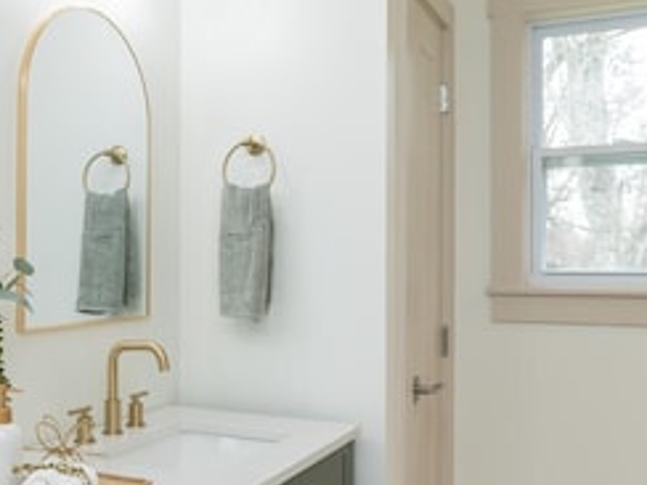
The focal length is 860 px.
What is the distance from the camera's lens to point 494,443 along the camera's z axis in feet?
10.0

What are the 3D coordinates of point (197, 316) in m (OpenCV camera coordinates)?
(-0.38, 0.22, 2.52)

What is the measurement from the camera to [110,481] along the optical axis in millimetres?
1617

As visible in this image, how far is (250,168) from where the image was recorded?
8.09 ft

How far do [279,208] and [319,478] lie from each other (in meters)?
0.76

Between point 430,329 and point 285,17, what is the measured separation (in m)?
1.10

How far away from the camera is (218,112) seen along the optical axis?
2.50 metres

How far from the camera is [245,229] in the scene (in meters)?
2.36

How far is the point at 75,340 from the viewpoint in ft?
6.76

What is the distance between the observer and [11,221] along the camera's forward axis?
183 cm

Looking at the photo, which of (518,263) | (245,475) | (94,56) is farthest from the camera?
(518,263)

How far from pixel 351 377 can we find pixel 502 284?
0.89 meters

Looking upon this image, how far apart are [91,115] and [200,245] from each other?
1.87 ft

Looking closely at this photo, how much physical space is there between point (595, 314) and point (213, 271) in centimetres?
128

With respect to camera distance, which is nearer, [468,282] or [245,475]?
[245,475]

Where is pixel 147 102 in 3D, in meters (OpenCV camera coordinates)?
(-0.50, -0.39, 2.38)

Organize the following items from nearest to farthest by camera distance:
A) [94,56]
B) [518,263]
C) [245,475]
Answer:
1. [245,475]
2. [94,56]
3. [518,263]

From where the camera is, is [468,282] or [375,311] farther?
[468,282]

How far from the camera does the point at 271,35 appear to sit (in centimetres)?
244

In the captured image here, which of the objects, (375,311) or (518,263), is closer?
(375,311)

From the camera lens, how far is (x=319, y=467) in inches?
80.7

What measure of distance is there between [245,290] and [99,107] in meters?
0.62

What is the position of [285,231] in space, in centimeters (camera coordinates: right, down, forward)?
(-12, -3, 242)
